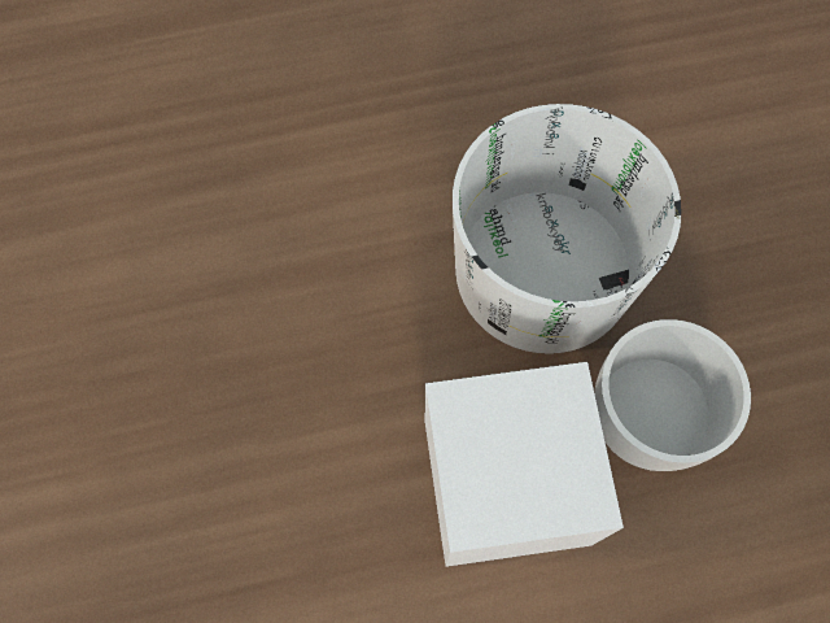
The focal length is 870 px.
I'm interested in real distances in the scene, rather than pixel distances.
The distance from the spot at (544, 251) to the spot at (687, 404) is 78 mm.
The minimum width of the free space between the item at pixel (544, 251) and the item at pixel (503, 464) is 16 mm.
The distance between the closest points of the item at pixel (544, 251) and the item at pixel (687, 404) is 7 mm.
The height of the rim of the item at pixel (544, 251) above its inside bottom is 53 mm.
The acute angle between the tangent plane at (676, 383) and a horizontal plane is 0 degrees.
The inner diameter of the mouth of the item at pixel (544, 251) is 70 mm.
